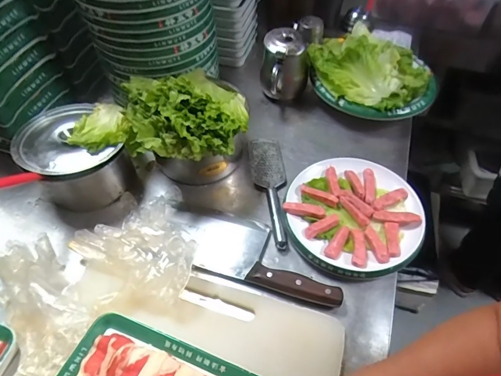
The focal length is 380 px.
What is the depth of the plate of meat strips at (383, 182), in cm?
54.2
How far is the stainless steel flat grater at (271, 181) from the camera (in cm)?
58.7
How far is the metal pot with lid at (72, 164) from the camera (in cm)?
56.6
